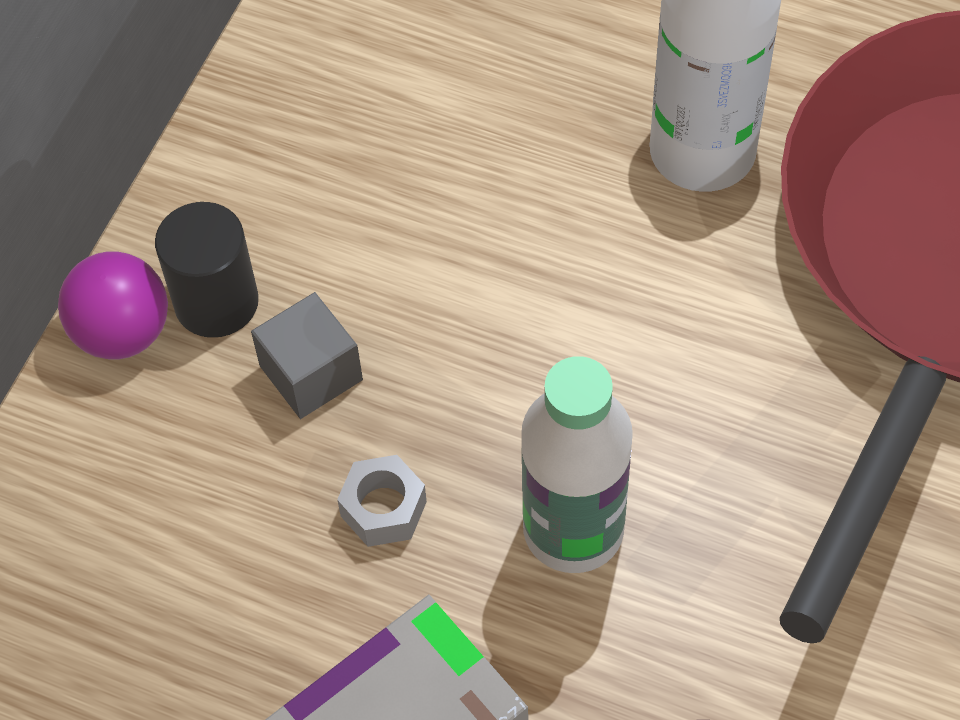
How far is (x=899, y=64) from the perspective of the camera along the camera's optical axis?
1.122 metres

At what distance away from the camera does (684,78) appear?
3.398ft

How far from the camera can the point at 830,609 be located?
0.919 metres

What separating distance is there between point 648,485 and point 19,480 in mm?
324

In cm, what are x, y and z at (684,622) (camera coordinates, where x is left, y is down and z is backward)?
(-10.1, 12.9, -99.2)

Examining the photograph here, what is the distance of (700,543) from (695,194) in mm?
211

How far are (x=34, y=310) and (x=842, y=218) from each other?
51.7 centimetres

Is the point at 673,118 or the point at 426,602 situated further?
the point at 673,118

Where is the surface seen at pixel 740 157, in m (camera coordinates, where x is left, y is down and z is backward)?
(-0.142, -0.110, -1.097)

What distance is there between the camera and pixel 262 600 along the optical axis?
100.3 centimetres

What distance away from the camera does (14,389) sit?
3.497ft

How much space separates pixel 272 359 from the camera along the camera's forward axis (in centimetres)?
102.7

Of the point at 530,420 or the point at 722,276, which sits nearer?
the point at 530,420

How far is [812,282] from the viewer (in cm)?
108.5

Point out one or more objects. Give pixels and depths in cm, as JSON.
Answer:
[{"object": "bottle", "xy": [575, 468], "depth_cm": 91.1}, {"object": "cylinder", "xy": [207, 269], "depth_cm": 102.4}]

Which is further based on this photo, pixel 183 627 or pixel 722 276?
pixel 722 276

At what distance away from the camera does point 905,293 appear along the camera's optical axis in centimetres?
107.6

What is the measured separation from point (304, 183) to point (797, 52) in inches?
11.59
